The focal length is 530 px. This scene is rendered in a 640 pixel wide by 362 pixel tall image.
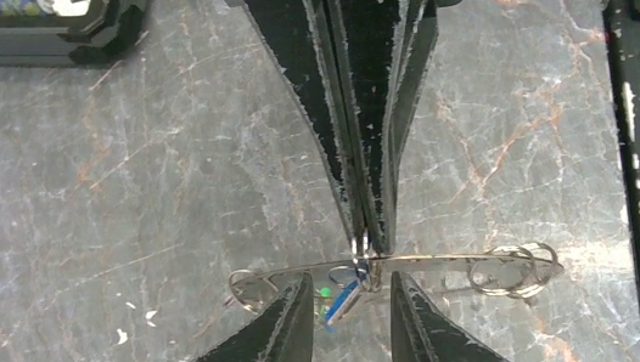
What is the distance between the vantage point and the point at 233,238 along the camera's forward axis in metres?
0.386

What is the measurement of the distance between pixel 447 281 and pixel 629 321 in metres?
0.117

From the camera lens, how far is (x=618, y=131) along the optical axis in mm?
366

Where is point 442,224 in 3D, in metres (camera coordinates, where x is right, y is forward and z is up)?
(0.085, 0.360, -0.030)

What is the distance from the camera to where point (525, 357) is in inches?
12.58

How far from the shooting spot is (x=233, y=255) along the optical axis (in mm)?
381

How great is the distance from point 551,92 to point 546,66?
0.074 feet

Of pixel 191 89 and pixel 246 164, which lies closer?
pixel 246 164

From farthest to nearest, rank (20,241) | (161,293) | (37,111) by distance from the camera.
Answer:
1. (37,111)
2. (20,241)
3. (161,293)

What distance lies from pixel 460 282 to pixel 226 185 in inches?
7.28

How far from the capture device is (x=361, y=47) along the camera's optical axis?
121 millimetres

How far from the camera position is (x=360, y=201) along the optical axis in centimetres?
14.5

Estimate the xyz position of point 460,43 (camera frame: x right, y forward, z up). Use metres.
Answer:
(0.109, 0.407, 0.106)

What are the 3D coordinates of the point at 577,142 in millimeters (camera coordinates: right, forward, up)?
(182, 362, 27)

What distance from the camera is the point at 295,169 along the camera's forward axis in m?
0.396

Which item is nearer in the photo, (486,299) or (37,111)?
(486,299)

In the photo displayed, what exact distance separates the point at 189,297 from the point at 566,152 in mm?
286

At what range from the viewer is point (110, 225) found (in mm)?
408

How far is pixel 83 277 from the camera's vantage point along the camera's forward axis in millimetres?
397

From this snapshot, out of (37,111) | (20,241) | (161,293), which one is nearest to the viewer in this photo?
(161,293)

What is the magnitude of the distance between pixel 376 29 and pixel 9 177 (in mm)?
417

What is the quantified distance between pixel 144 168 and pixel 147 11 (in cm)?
14.6

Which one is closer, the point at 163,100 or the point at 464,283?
the point at 464,283
